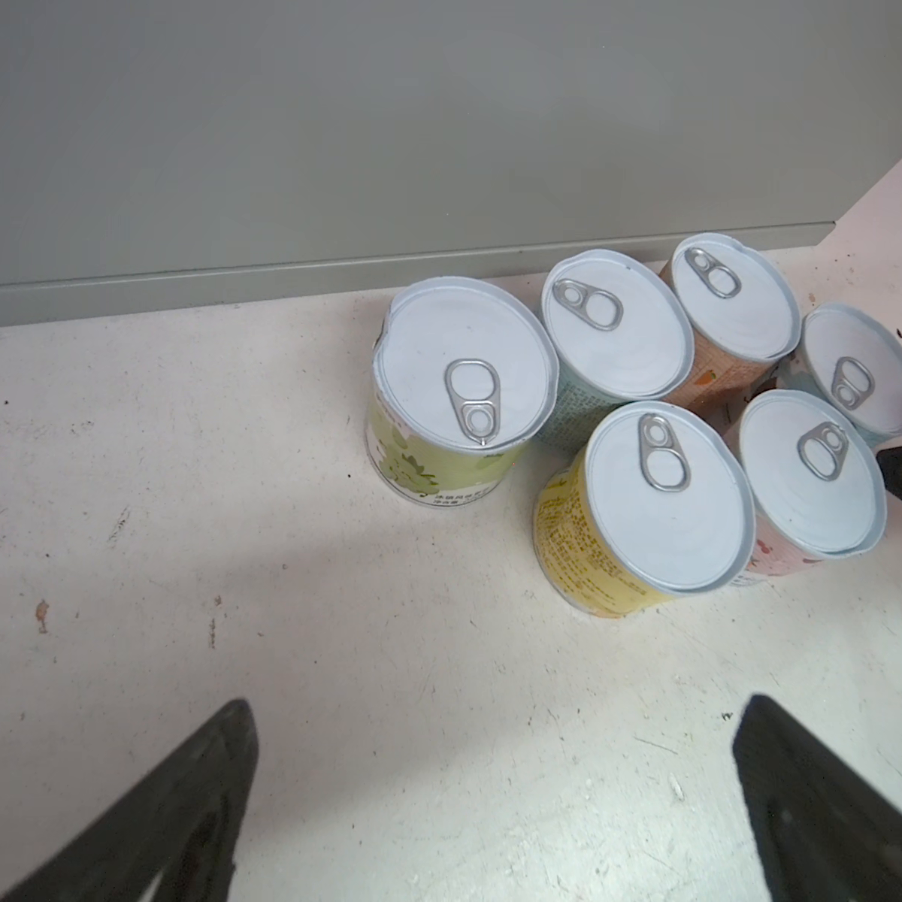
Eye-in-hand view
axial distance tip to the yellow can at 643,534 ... 9 cm
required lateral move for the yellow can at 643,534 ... right
